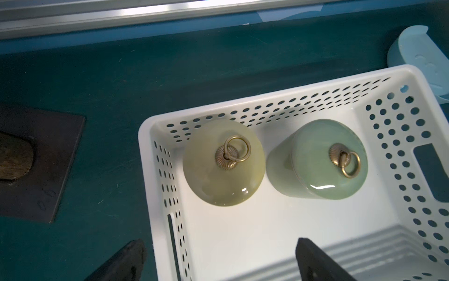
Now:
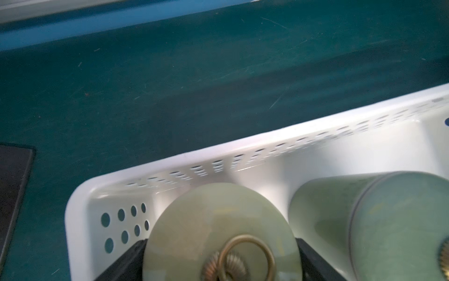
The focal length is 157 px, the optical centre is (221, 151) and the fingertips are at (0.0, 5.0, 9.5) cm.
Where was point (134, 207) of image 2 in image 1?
[165, 150]
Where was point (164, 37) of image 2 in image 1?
[181, 45]
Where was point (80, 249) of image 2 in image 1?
[148, 153]
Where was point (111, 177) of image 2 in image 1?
[163, 116]
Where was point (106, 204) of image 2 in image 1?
[156, 135]
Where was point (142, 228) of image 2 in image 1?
[169, 164]
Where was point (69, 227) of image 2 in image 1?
[141, 139]
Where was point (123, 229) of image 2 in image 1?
[162, 156]
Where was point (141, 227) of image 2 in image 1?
[168, 163]
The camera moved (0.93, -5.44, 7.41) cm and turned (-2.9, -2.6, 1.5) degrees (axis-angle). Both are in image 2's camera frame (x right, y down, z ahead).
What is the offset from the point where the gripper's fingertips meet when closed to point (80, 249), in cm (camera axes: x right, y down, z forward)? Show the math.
Same point in image 1: (148, 153)
Lens distortion: small
Without the rotation = (148, 153) rotated by (2.9, 2.6, -1.5) degrees = (156, 147)
Disparity in y = 147 − 249 = -102 px
Pixels from centre = 147 − 151 = -4 px
Depth = (focal length × move down − pixels from centre × move ahead) / disparity = (157 × (-5.44) − (-4) × 7.41) / (-102) = (-854.08 − (-29.64)) / (-102) = -824.44 / (-102) = 8.1 cm
Right of the camera ≈ -7.3 cm
Down from the camera ≈ 4.7 cm
Offset = (right, down, depth) − fingertips = (-7.3, 4.7, 8.1) − (0.0, 5.0, 9.5) = (-7.3, -0.3, -1.4) cm
Between the fingers? no
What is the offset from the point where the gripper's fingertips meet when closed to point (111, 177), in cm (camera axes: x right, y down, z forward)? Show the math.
Same point in image 1: (163, 116)
Lens distortion: small
Without the rotation = (163, 116) rotated by (2.9, 2.6, -1.5) degrees = (169, 110)
Disparity in y = 110 − 177 = -67 px
Pixels from centre = 110 − 151 = -41 px
Depth = (focal length × move down − pixels from centre × move ahead) / disparity = (157 × (-5.44) − (-41) × 7.41) / (-67) = (-854.08 − (-303.81)) / (-67) = -550.27 / (-67) = 8.2 cm
Right of the camera ≈ -5.7 cm
Down from the camera ≈ 1.2 cm
Offset = (right, down, depth) − fingertips = (-5.7, 1.2, 8.2) − (0.0, 5.0, 9.5) = (-5.7, -3.8, -1.3) cm
Between the fingers? no
